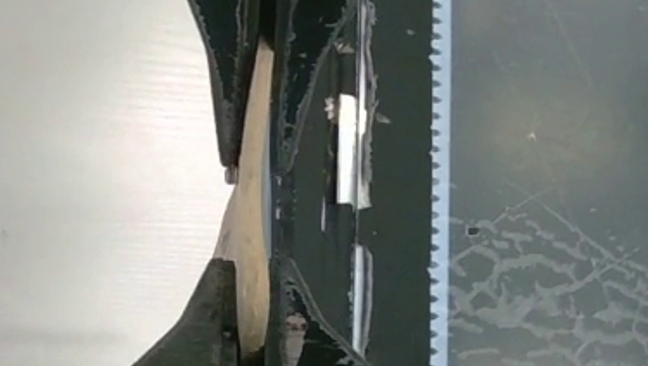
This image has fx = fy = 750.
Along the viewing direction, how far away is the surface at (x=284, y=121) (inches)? Roughly 5.9 in
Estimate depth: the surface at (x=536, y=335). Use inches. Roughly 20.2 in
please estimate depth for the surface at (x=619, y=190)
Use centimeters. Roughly 55.3 cm
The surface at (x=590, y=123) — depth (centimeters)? Roughly 54.9 cm
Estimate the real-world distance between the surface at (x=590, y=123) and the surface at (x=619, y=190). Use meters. Roughly 0.053 m
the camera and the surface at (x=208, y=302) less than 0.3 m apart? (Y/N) Y
